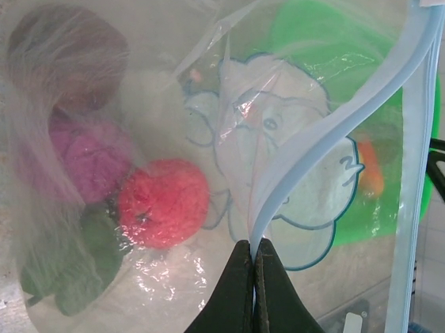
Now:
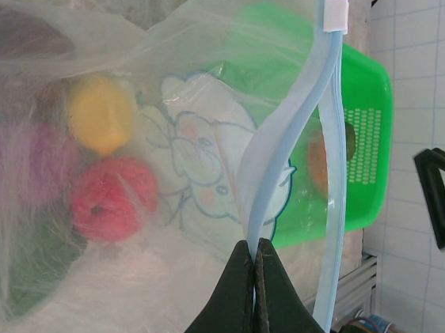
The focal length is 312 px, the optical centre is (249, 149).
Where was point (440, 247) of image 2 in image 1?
moved
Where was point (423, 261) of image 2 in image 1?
out of view
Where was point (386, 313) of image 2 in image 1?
[427, 322]
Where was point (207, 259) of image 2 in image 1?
hidden
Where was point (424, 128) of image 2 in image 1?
out of view
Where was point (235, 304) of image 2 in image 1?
on the gripper
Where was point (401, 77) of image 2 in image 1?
out of view
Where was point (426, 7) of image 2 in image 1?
out of view
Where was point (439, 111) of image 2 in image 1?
out of view
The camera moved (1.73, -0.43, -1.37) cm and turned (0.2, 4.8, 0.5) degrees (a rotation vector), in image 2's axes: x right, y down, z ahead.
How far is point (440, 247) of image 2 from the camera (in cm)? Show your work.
In image 1: it moved, so can't triangulate
Depth ≈ 25.1 cm
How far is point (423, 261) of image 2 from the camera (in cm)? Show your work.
In image 1: out of view, so can't triangulate
Depth ≈ 69.1 cm
